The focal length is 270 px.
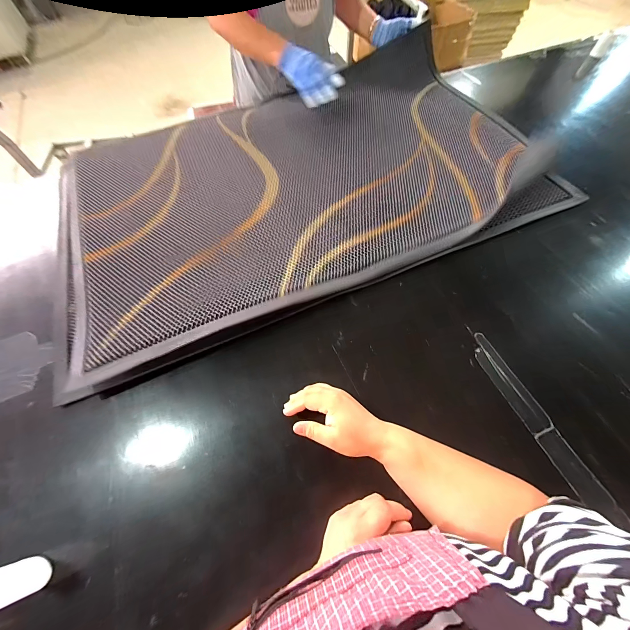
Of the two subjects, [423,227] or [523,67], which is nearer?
[423,227]

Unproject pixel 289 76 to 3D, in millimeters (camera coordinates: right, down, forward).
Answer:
(-69, -641, 718)

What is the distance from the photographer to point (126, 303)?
0.504 m

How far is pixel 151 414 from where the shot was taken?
43.9 cm

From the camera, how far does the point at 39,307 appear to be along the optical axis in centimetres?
51.8

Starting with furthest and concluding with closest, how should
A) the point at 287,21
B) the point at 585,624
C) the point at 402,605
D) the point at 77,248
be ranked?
1. the point at 287,21
2. the point at 77,248
3. the point at 402,605
4. the point at 585,624

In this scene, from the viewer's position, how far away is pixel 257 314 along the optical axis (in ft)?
1.575

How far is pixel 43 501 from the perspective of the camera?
0.382 meters

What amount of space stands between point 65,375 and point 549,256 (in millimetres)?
968

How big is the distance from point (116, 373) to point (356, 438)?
394 millimetres

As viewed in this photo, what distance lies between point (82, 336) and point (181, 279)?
0.192 m

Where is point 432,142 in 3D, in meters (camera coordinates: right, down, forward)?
(0.329, -0.481, 0.745)

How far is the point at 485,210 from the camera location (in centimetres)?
61.4

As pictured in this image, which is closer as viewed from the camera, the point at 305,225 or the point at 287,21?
the point at 305,225

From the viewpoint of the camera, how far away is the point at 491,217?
602 millimetres

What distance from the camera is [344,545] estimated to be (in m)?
0.296

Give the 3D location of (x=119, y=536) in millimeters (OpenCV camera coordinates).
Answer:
(-271, 307, 370)

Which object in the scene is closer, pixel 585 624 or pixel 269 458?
pixel 585 624

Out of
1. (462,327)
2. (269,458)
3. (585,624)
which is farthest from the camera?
(462,327)

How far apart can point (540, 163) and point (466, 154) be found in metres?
0.175

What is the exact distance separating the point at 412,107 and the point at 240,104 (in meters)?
0.595

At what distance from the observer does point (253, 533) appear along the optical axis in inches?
14.43

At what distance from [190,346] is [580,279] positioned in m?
0.785
